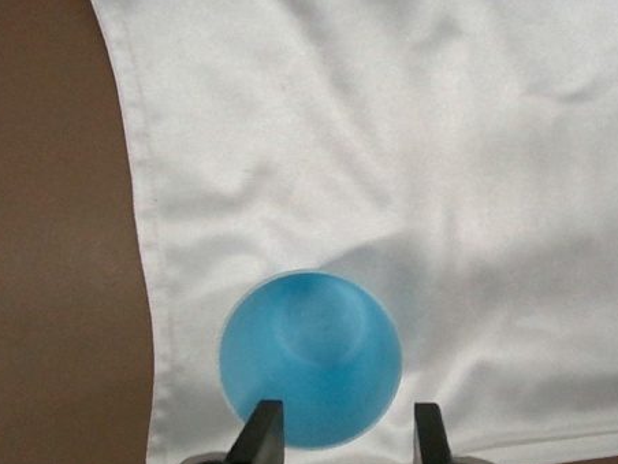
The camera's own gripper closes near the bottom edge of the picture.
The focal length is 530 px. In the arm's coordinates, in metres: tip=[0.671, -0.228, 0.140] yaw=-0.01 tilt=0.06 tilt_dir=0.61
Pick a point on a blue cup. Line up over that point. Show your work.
Blue cup: pixel (311, 357)
Where the gripper would land: (350, 376)
Error right in the image ≈ -0.017 m
Error up in the image ≈ 0.008 m
Image right, in the arm's axes = (cos(yaw), sin(yaw)) = (cos(-0.01), sin(-0.01)) = (1.000, -0.010)
Image up, in the arm's axes = (-sin(yaw), cos(yaw)) = (0.010, 1.000)
Move = error right × image right + error up × image up = -0.017 × (1.000, -0.010) + 0.008 × (0.010, 1.000) = (-0.017, 0.008) m
Goal = tip + move = (0.671, -0.228) + (-0.017, 0.008) = (0.654, -0.220) m
Length of the move = √((-0.017)² + 0.008²) = 0.019 m
Lined up already (within 0.02 m)? 0.019 < 0.02, so yes
